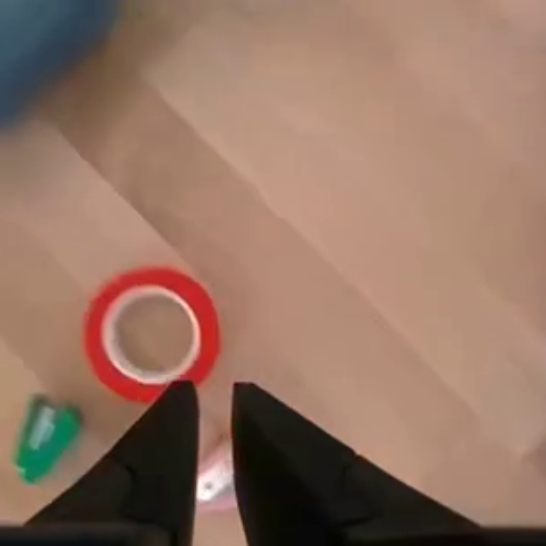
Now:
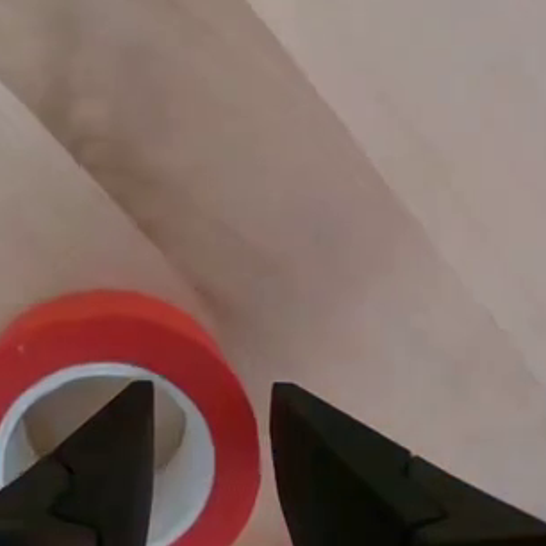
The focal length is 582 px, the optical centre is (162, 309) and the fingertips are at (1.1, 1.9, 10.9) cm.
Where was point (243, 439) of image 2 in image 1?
[216, 340]
